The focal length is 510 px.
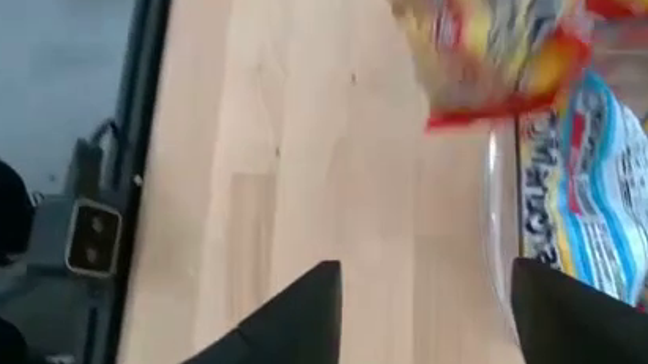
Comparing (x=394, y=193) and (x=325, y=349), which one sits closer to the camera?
(x=325, y=349)

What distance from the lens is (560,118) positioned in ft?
0.766

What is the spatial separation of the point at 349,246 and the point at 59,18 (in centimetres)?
139.2

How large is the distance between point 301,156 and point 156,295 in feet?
0.438

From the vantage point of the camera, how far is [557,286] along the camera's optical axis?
0.084 meters

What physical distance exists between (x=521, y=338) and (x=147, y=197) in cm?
31.9

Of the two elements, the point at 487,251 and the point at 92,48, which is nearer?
the point at 487,251

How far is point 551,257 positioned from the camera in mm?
214

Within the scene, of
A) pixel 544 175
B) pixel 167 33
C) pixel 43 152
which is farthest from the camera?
pixel 43 152

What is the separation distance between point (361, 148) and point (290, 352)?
0.293 metres

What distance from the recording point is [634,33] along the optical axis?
0.949ft

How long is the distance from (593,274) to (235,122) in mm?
260

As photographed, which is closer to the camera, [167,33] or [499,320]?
[499,320]

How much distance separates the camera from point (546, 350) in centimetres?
8.4

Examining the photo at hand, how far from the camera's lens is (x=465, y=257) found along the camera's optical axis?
0.321 meters

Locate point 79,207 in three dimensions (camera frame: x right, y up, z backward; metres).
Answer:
(-0.143, -0.015, -0.317)

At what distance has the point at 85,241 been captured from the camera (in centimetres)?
31.9

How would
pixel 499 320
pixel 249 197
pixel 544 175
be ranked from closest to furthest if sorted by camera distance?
1. pixel 544 175
2. pixel 499 320
3. pixel 249 197

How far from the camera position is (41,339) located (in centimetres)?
117.9

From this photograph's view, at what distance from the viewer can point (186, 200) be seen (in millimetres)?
364

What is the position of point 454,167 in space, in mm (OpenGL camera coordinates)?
(89, 10, -339)

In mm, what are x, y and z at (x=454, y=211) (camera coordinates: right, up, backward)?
(87, -20, -330)

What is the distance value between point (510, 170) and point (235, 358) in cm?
20.3
